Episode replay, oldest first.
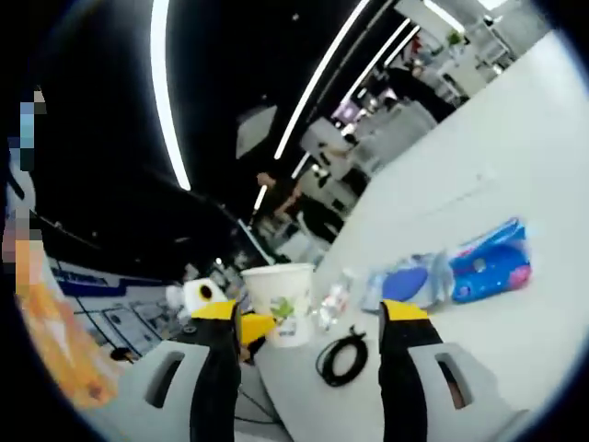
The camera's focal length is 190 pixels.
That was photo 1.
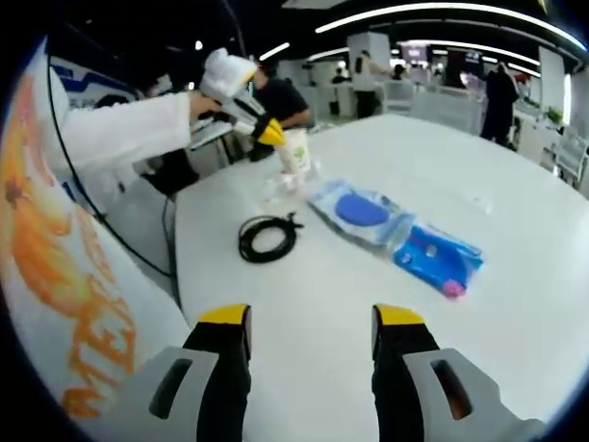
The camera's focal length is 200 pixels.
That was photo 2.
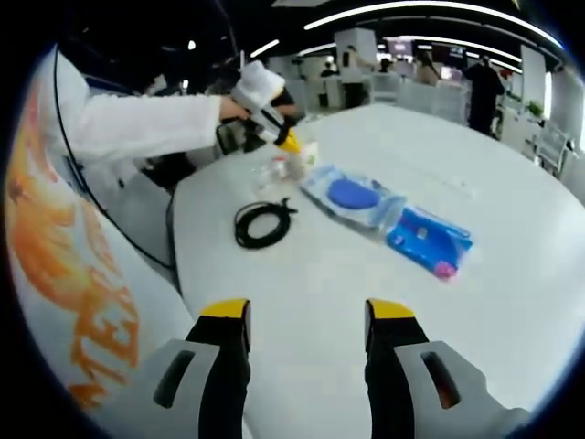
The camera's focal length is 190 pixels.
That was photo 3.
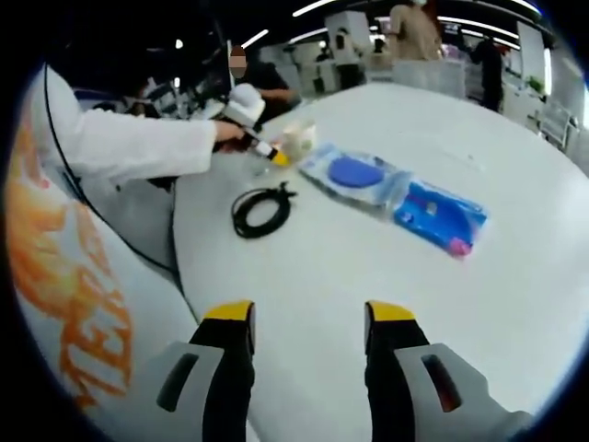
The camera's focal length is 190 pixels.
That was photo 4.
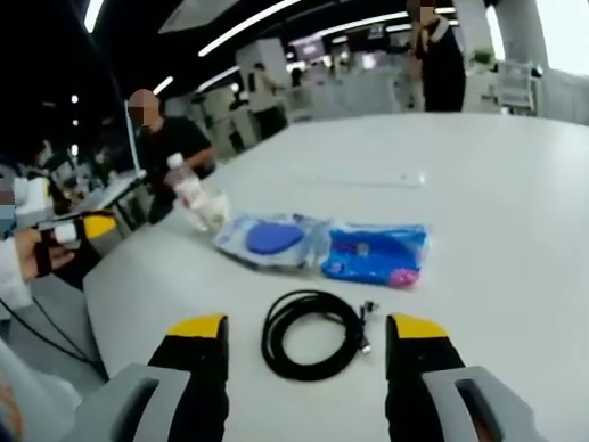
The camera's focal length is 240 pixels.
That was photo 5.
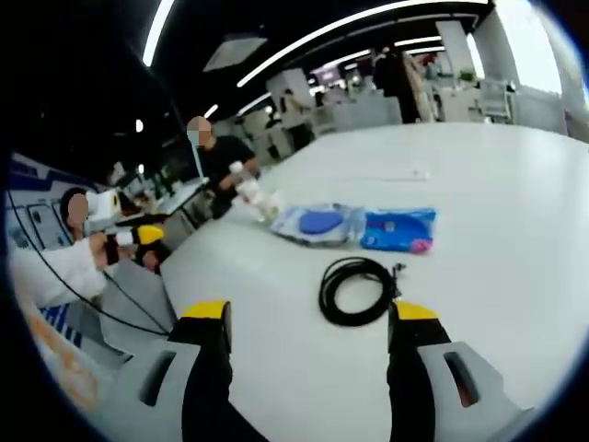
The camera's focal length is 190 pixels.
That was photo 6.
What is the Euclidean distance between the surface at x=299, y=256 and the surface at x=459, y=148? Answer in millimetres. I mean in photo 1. 1957
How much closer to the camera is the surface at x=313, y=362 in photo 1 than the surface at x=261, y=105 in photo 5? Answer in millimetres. 3076
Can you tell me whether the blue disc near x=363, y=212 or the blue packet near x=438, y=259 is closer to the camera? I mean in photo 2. blue packet
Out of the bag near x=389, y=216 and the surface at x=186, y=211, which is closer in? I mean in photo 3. bag near x=389, y=216
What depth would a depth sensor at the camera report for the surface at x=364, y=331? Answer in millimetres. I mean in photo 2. 214
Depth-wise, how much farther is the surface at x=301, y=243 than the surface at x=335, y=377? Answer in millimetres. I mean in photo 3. 160
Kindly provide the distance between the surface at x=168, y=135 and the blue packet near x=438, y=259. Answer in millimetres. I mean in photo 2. 480
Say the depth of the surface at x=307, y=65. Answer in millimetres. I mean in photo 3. 3707
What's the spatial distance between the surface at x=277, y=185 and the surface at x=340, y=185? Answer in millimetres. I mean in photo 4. 136
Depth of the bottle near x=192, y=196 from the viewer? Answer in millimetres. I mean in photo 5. 479
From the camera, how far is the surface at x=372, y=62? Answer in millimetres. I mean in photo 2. 2503
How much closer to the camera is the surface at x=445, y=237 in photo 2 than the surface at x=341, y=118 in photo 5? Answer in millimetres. 840
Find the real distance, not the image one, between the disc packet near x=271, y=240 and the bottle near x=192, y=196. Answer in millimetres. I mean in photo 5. 215
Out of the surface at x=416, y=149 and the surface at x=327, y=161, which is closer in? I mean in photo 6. surface at x=416, y=149
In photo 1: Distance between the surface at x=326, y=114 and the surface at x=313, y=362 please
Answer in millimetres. 4955
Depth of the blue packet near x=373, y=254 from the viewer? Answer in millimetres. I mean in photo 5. 303
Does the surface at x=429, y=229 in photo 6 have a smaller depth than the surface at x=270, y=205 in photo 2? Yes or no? Yes
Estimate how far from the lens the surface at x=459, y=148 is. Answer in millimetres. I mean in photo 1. 431
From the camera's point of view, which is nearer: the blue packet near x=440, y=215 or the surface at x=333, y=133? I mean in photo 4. blue packet near x=440, y=215
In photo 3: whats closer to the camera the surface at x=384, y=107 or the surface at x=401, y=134 surface at x=401, y=134
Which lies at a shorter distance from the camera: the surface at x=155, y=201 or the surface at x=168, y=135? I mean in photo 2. surface at x=168, y=135
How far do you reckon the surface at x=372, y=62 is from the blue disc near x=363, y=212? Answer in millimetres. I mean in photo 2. 3629
